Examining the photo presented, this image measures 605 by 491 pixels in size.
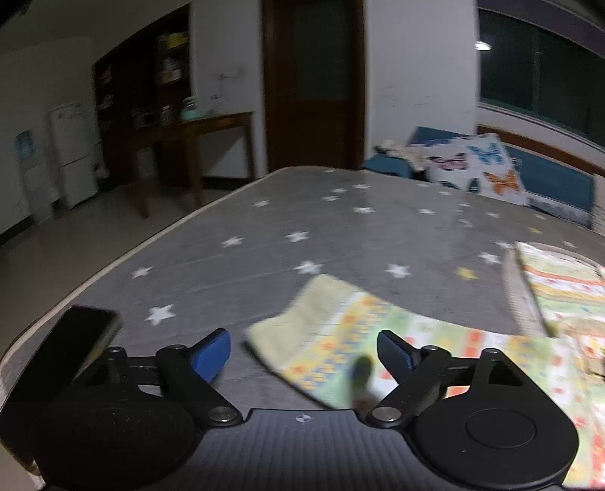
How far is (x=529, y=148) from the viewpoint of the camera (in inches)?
56.88

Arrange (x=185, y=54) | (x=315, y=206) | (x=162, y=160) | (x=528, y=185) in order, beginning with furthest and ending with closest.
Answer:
(x=162, y=160), (x=185, y=54), (x=528, y=185), (x=315, y=206)

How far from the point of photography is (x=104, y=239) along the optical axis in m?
1.862

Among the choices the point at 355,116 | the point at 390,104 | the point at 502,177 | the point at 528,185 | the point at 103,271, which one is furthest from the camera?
the point at 355,116

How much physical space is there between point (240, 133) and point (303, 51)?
35.58 inches

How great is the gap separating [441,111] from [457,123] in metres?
0.131

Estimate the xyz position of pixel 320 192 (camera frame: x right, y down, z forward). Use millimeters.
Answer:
(25, -121, 462)

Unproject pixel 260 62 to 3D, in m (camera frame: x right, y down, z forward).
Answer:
(-0.362, -1.626, 1.816)

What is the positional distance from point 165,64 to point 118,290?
10.679 ft

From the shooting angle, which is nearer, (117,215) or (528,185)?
(528,185)

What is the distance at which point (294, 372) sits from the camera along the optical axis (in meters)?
0.164

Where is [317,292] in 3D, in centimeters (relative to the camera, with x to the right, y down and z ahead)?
(0.9, 2.2, 21.9)

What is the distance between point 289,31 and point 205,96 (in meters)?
0.969

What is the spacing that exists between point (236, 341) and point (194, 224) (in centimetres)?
23.5

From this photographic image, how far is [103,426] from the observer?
4.2 cm

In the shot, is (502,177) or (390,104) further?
(390,104)

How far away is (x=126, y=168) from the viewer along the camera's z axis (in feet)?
10.122

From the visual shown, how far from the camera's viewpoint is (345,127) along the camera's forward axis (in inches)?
77.34

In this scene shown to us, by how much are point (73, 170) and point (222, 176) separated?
85.79 inches

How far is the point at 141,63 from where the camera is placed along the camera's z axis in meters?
2.287

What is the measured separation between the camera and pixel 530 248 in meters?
0.289

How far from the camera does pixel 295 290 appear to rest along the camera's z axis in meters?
0.244

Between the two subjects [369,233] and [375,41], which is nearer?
[369,233]
